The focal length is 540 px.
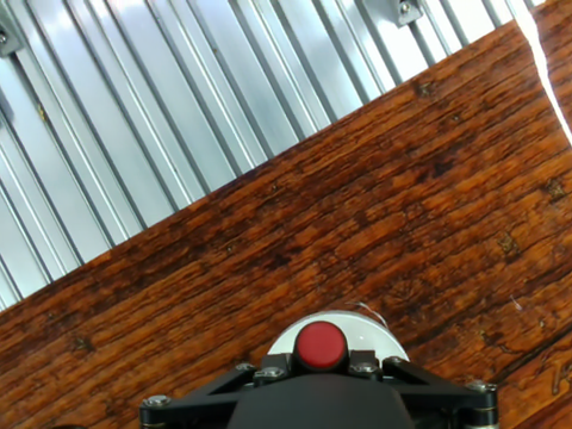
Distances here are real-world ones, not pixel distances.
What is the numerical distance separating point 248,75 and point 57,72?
0.21 m

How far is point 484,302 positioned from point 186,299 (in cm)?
32.8

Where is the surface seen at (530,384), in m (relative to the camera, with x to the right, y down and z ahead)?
(0.268, 0.186, 0.573)

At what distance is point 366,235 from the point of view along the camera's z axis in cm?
58.4

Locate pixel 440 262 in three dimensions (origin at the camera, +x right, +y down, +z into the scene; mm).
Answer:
(169, 53, 578)

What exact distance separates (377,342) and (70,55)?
0.45m

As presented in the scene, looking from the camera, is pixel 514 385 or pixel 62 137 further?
pixel 62 137

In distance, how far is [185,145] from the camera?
60.2cm

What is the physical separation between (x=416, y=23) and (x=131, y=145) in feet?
1.11

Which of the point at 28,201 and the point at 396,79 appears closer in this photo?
the point at 396,79

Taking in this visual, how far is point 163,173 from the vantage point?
0.60m

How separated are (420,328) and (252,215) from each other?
22.3cm

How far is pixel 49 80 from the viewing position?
61.3 cm

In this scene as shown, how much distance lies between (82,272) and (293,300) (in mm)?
235

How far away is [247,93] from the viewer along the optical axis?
594 mm

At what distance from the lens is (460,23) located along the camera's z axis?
1.874ft

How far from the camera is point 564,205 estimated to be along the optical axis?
56.4cm

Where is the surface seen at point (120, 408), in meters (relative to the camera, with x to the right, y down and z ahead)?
(-0.183, 0.215, 0.612)

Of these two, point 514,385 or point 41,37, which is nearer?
point 514,385

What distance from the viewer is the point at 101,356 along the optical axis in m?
0.61

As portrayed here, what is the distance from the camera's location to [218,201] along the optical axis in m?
0.60
